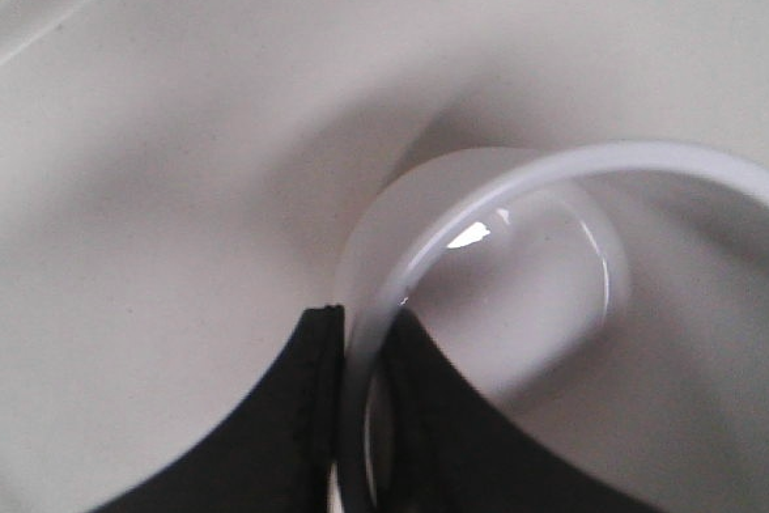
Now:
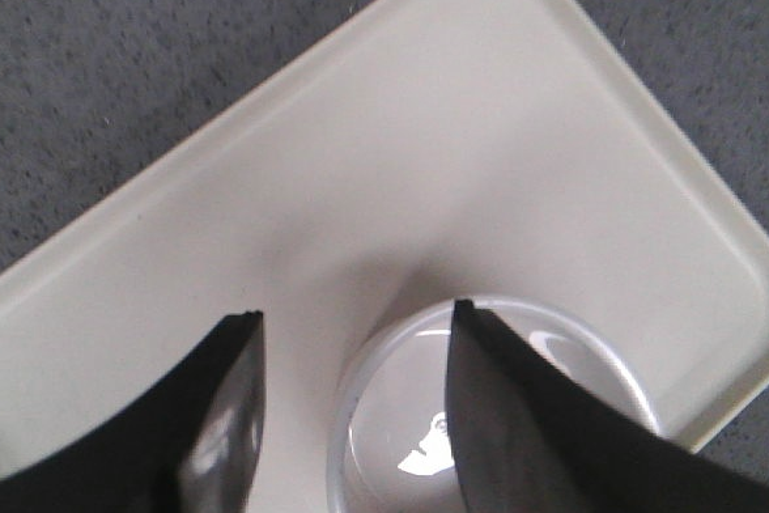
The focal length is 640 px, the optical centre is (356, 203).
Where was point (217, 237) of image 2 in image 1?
[173, 62]
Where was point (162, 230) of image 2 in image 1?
[93, 49]
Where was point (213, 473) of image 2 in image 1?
on the gripper
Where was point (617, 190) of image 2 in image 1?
[741, 12]
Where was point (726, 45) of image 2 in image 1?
out of view
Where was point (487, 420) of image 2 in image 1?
on the gripper
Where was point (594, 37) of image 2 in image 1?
out of view
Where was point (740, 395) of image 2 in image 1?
out of view
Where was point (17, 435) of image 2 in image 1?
out of view
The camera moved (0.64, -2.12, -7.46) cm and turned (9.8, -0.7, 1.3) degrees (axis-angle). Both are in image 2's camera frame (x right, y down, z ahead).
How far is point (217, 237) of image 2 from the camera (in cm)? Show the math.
Match in image 1: (173, 62)
Lens distortion: small
With the camera's turn undone = (173, 62) rotated by (-9.8, 0.7, -1.3) degrees = (183, 178)
Parallax in y = 178 - 237 = -59 px
Pixels from centre = 178 - 203 = -25 px
Depth = (focal length * move down - pixels from centre * move ahead) / parallax = (640 * (-2.12) - (-25) * (-7.46)) / (-59) = (-1356.8 - 186.5) / (-59) = -1543.3 / (-59) = 26.2 cm
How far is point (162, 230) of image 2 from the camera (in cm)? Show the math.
Match in image 1: (93, 49)
Lens distortion: small
With the camera's turn undone = (93, 49) rotated by (-9.8, 0.7, -1.3) degrees = (106, 167)
Parallax in y = 167 - 230 = -63 px
Pixels from centre = 167 - 203 = -36 px
Depth = (focal length * move down - pixels from centre * move ahead) / parallax = (640 * (-2.12) - (-36) * (-7.46)) / (-63) = (-1356.8 - 268.56) / (-63) = -1625.36 / (-63) = 25.8 cm
